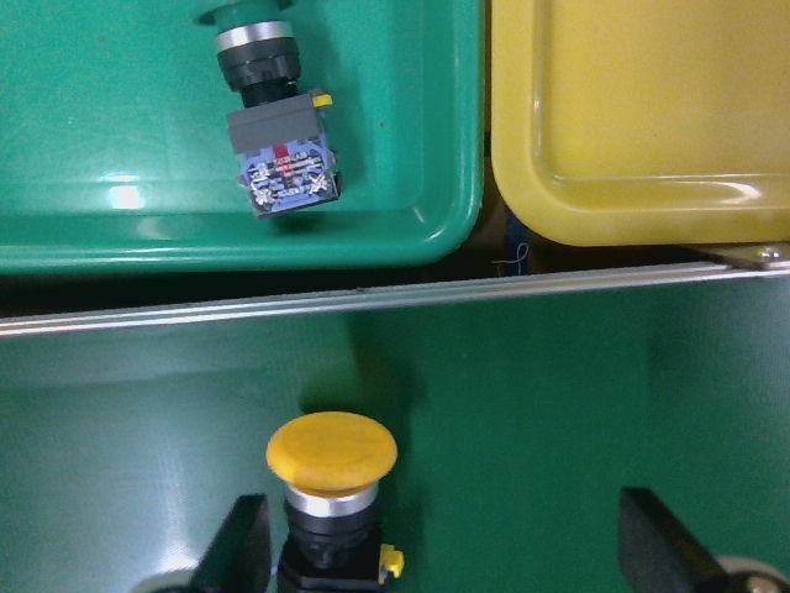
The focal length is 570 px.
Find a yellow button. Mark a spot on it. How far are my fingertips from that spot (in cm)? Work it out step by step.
Where the fingertips would meet: at (439, 503), depth ≈ 16.0 cm
Yellow button: at (327, 454), depth ≈ 16.7 cm
Forward = object depth - fingertip depth = 16.7 - 16.0 = 0.7 cm
Right of the fingertips ≈ -3.2 cm
Down from the fingertips ≈ -1.2 cm
Straight-line distance = sqrt(forward^2 + right^2 + down^2) = sqrt(0.7^2 + (-3.2)^2 + (-1.2)^2) = 3.5 cm
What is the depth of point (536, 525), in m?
0.198
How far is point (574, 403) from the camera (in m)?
0.189
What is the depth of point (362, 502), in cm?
16.5
